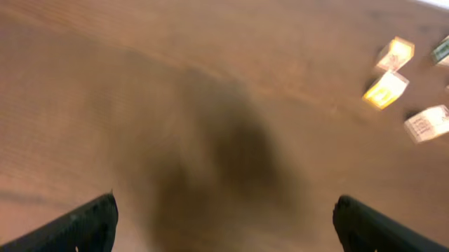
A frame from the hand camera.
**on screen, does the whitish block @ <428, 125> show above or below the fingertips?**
above

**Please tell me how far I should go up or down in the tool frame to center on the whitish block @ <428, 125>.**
down 46 mm

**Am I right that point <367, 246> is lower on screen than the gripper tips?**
yes

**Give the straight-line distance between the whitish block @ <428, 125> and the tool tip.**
roughly 301 mm

